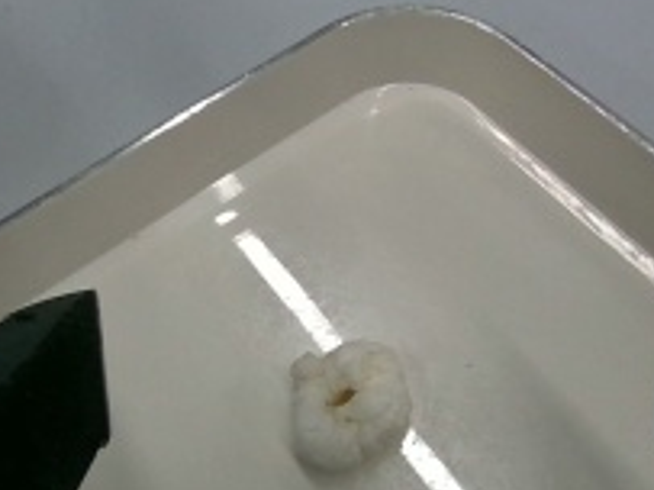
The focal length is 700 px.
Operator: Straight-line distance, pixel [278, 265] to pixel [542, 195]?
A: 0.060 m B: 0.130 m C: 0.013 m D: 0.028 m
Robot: A: 0.060 m
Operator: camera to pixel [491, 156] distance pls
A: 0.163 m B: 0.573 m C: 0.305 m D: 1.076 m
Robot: A: 0.163 m
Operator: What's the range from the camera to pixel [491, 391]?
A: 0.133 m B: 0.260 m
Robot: A: 0.133 m
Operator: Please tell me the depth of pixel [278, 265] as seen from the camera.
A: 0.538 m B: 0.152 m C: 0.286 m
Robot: B: 0.152 m
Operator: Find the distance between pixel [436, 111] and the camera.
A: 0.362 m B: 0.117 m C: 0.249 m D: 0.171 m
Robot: D: 0.171 m
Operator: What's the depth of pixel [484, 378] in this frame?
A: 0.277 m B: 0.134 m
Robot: B: 0.134 m
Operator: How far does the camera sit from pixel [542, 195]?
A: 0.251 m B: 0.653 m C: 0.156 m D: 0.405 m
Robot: C: 0.156 m
